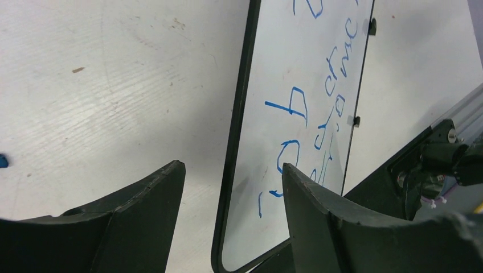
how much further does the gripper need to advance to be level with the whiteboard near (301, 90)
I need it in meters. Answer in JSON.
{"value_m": 0.083}

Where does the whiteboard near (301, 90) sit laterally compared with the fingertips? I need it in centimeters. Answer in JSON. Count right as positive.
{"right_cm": 5.5}

